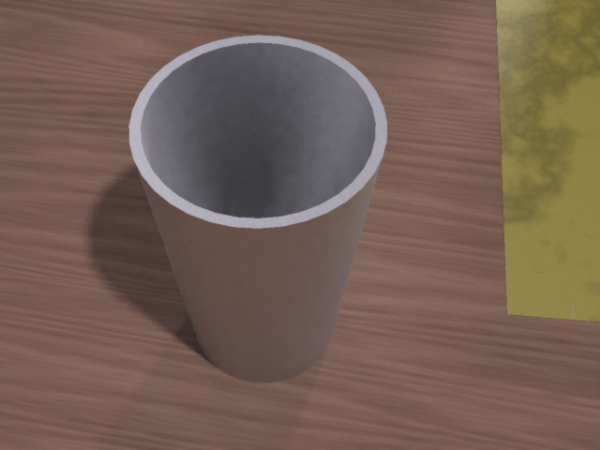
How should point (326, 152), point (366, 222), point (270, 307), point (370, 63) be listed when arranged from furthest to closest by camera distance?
point (370, 63), point (366, 222), point (326, 152), point (270, 307)

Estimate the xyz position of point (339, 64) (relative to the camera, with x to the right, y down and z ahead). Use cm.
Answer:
(1.1, -4.4, 28.0)

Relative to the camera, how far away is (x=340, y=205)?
251mm

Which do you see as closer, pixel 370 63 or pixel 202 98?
pixel 202 98

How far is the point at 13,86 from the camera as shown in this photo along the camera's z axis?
40.9 cm

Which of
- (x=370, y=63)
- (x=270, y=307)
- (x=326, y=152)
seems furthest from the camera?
(x=370, y=63)

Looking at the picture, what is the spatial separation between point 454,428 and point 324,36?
182 millimetres

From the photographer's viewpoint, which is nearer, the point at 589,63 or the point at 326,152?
the point at 326,152

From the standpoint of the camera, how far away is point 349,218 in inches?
10.33

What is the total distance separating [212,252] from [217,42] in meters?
0.062

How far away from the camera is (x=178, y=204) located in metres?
0.250

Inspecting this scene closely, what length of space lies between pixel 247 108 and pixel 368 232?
0.086m

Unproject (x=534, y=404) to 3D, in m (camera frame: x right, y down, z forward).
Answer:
(0.075, 0.057, 0.328)

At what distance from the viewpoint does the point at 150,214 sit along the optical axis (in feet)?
1.219

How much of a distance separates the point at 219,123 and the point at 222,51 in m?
0.026

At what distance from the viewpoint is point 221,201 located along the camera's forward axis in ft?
1.067

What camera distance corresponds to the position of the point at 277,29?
16.93 inches

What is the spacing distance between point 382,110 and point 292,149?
0.161 ft

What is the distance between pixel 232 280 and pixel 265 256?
17 mm

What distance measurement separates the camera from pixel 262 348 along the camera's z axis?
1.009 feet

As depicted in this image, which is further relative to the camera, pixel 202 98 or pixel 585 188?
pixel 585 188

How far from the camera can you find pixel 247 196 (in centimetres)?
32.9

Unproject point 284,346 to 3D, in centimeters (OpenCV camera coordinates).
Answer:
(-0.5, 3.7, 30.9)
